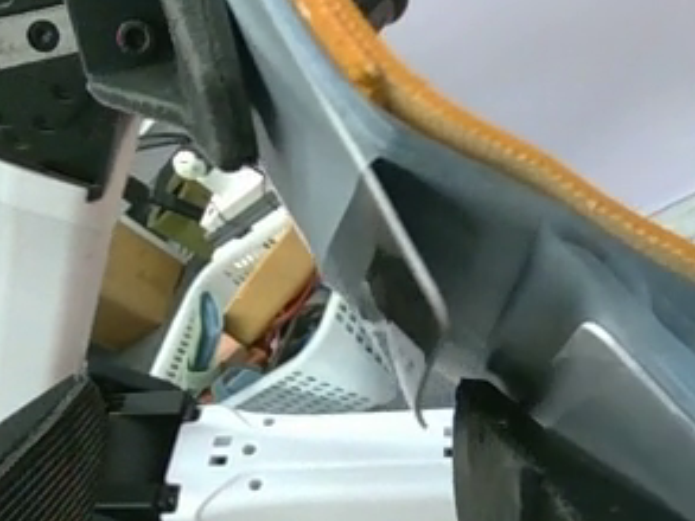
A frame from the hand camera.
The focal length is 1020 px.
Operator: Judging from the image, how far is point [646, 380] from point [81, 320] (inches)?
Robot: About 12.2in, straight-line.
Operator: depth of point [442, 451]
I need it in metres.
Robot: It's about 0.425m away.
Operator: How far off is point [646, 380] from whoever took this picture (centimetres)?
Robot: Somewhere near 9.0cm.
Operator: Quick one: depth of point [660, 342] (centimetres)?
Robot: Its depth is about 8.7cm.
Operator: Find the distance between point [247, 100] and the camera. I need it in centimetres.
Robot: Point [247, 100] sits about 11.0cm away.
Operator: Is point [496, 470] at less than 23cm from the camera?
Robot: Yes.
